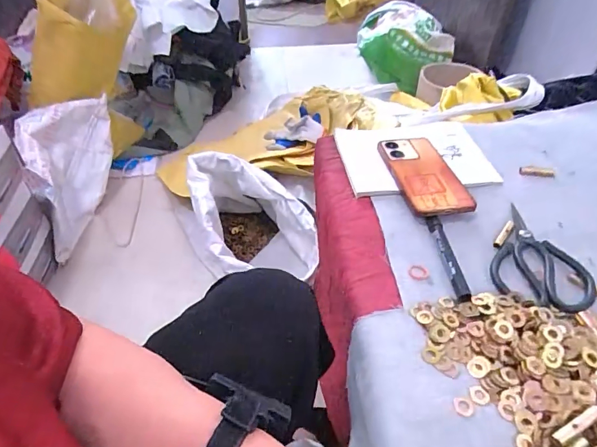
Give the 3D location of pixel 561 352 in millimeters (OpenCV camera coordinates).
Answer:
(231, 113, 388)

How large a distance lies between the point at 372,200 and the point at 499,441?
287 millimetres

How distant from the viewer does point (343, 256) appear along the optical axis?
1.601ft

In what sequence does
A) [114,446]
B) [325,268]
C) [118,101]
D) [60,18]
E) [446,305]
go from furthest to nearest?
[118,101]
[60,18]
[325,268]
[446,305]
[114,446]

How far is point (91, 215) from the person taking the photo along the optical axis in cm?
104.1

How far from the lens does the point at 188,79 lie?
118.6 centimetres

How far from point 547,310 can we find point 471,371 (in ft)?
0.33

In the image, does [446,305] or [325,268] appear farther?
[325,268]

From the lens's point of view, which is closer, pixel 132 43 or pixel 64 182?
pixel 64 182

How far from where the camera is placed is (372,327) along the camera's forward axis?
0.42 meters

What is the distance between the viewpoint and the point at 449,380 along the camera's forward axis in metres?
0.39

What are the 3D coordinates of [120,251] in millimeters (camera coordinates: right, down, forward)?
(-437, 69, 1011)

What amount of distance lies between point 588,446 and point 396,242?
242mm

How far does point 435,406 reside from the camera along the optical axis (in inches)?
14.62

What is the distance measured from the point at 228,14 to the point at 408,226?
110.5cm

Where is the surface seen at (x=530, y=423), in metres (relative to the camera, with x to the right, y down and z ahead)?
(0.187, 0.161, 0.357)

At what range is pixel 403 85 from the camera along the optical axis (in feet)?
4.78

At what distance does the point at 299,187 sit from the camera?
1.01 m

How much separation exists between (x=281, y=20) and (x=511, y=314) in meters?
1.95

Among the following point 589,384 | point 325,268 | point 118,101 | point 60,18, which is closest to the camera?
point 589,384

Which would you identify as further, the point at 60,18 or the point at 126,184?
the point at 126,184

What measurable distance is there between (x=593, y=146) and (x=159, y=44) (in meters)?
1.01

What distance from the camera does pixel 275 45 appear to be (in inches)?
67.02
